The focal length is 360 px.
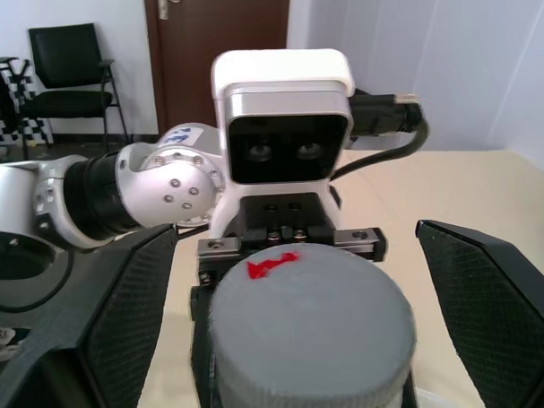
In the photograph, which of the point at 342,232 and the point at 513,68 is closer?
the point at 342,232

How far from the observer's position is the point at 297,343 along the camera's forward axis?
0.067 m

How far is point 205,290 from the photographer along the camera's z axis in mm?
134

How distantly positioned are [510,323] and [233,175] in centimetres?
10.3

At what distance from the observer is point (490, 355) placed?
0.070 metres

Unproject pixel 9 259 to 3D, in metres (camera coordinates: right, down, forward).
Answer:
(-0.168, 0.036, 0.226)

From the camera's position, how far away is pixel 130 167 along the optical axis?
223 millimetres

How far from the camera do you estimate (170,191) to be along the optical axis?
21.8 cm

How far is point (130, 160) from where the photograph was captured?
0.738 ft

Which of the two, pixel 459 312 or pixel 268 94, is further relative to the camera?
pixel 268 94

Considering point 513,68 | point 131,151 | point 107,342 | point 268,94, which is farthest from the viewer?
point 513,68

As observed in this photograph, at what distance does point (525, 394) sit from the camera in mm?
61

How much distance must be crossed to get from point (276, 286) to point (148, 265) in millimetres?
29

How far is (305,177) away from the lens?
0.149 meters

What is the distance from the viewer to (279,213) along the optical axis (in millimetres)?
145

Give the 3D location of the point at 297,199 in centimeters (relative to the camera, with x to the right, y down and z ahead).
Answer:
(1.1, -0.2, 15.3)

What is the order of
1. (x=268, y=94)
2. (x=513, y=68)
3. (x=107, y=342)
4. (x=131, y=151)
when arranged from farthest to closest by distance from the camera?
1. (x=513, y=68)
2. (x=131, y=151)
3. (x=268, y=94)
4. (x=107, y=342)

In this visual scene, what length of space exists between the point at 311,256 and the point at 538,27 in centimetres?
94.3

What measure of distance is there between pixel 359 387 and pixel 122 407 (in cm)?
4.3

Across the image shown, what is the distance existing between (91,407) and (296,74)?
4.17 inches

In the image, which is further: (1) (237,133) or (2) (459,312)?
(1) (237,133)

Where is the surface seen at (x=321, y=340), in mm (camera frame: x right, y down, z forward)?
(9, 26, 68)

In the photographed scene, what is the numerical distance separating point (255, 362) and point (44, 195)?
218 mm
